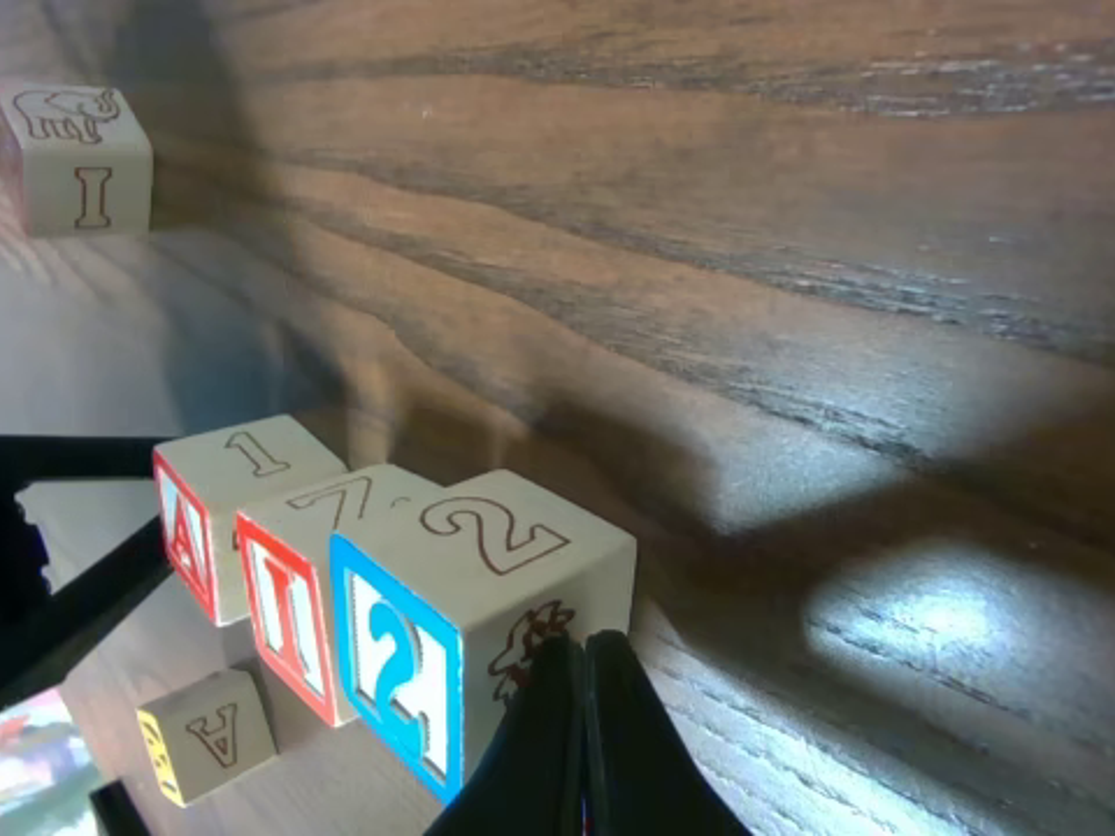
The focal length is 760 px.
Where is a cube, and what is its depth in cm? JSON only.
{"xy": [73, 149], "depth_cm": 18.9}
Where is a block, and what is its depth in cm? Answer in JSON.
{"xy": [484, 570], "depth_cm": 9.2}
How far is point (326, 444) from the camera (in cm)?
16.3
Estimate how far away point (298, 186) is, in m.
0.146
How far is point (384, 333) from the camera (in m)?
0.136
